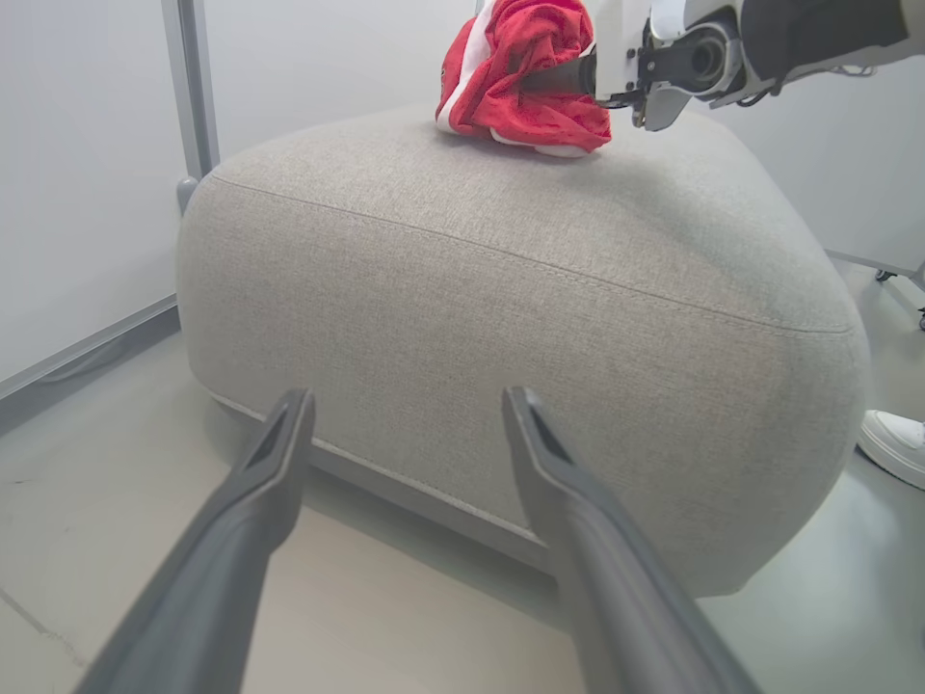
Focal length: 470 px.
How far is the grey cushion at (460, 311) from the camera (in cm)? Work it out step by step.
Physical span ≈ 50.5 cm
Edges: (180, 260), (861, 384)
Span in pixels = sqrt((861 - 180)^2 + (384 - 260)^2) = 692 px
Distance from the camera = focal length * physical span / span in pixels = 470 * 50.5 / 692 = 34.3 cm
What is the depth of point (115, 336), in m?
0.677
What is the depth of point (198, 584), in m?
0.062
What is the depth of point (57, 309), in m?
0.577
